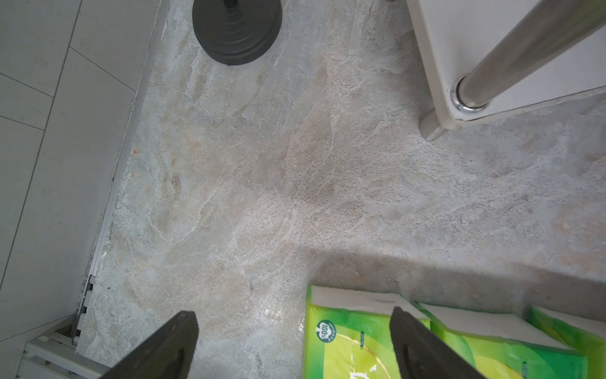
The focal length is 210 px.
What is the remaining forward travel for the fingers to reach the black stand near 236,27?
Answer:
about 24.3 cm
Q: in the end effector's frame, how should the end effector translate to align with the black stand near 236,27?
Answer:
left: 6.8 cm and up: 14.3 cm
